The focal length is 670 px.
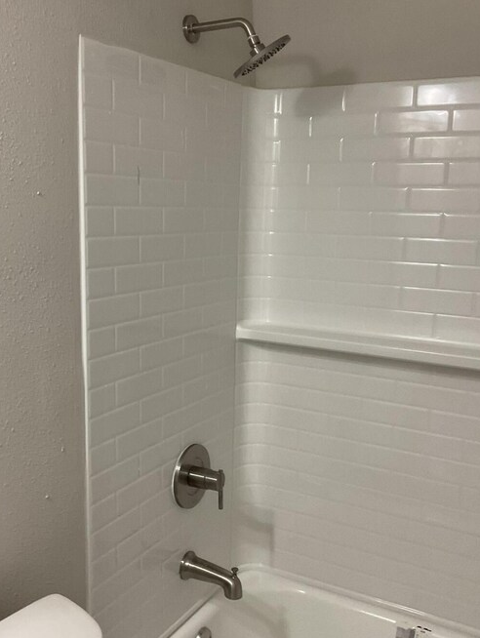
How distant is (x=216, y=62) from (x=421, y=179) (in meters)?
0.57

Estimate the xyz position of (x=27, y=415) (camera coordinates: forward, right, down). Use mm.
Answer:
(1155, -371, 168)

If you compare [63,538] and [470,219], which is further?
[470,219]

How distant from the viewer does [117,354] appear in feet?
4.45

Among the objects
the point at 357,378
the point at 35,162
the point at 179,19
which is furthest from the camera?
the point at 357,378

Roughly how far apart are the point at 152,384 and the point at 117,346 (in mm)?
161

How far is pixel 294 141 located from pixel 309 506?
99cm

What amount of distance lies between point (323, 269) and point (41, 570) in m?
0.99

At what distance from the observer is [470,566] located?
65.8 inches

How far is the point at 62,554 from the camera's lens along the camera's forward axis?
49.9 inches

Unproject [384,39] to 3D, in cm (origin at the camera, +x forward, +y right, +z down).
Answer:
(160, 35, -67)

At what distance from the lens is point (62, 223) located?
46.6 inches

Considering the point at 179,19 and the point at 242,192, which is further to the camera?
the point at 242,192

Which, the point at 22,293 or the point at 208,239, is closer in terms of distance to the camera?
the point at 22,293

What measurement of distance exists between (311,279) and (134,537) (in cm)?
79

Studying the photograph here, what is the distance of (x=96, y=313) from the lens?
1.28 m

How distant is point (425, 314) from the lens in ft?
5.38

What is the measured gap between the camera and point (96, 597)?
1368 mm

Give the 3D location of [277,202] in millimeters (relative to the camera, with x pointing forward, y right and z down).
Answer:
(1788, 100, -313)

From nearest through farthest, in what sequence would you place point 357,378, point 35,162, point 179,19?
point 35,162 < point 179,19 < point 357,378

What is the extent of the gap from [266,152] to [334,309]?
1.50 ft

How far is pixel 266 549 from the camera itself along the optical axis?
192 centimetres

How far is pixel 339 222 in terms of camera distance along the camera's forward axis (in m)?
1.71
